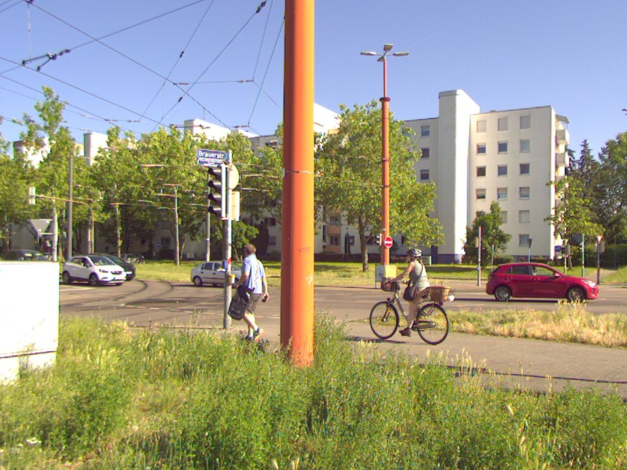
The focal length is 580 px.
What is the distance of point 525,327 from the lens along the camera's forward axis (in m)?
11.5

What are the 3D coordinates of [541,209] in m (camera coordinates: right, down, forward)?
(27.29, -2.85, 68.99)

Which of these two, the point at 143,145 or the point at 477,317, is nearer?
the point at 477,317

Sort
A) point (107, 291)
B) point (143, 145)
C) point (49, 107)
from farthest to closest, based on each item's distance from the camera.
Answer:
point (143, 145), point (49, 107), point (107, 291)

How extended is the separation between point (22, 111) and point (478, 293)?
3882 centimetres

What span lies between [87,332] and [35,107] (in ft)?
136

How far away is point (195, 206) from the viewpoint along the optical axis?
67648 millimetres

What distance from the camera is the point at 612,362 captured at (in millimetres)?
8208

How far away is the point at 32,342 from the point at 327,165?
156 ft

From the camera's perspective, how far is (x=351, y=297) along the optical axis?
71.2ft

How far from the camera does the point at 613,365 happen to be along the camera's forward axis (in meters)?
7.97

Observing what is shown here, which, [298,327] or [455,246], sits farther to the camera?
[455,246]

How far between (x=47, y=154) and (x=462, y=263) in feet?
134

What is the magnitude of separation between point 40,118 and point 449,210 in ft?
148

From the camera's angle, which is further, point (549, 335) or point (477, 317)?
point (477, 317)

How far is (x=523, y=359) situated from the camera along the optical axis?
8487mm

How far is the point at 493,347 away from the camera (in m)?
9.52

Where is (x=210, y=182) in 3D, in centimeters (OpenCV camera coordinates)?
(-225, -110, 1277)

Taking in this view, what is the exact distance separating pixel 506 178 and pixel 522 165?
4.38 m

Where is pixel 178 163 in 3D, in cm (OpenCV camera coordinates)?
(-1236, -631, 5406)

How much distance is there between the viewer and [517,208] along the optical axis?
7042 cm

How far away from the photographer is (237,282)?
34.5ft

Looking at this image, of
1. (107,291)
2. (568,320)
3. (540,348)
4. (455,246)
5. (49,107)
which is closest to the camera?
(540,348)
